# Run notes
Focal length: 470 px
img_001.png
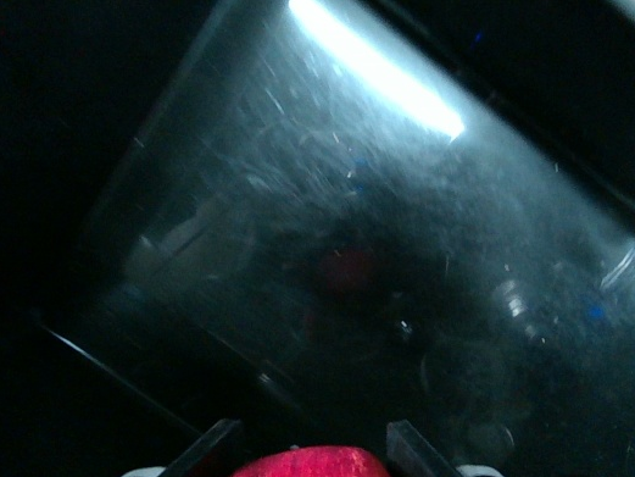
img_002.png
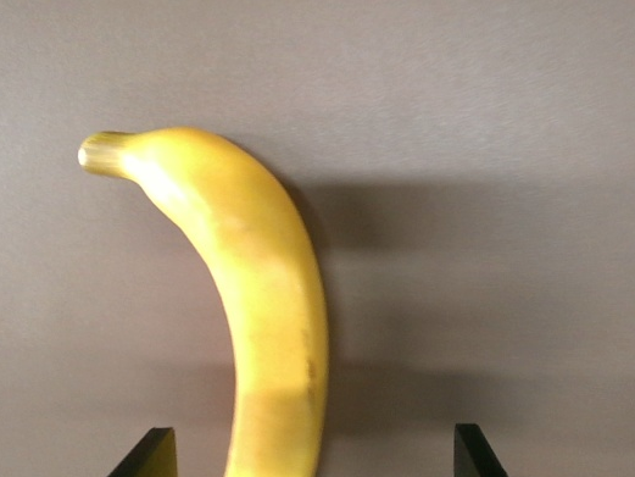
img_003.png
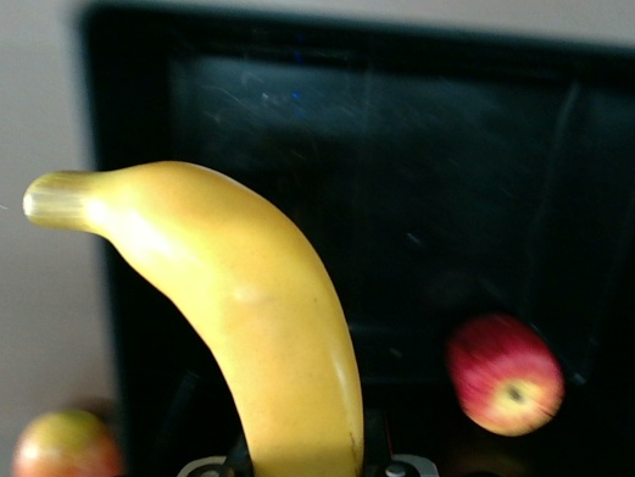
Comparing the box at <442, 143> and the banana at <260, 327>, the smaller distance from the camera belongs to the banana.
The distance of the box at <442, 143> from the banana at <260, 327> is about 20.8 centimeters.
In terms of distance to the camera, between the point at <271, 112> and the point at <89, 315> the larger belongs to the point at <89, 315>.
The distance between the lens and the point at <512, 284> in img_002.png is 18.1 centimeters.
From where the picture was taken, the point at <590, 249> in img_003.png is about 31.5 centimeters away.
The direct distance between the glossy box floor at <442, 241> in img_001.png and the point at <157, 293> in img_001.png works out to 13.8 centimeters.
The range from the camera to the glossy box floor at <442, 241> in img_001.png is 21.3 centimeters.
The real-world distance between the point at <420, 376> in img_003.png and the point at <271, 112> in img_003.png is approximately 21.7 centimeters.
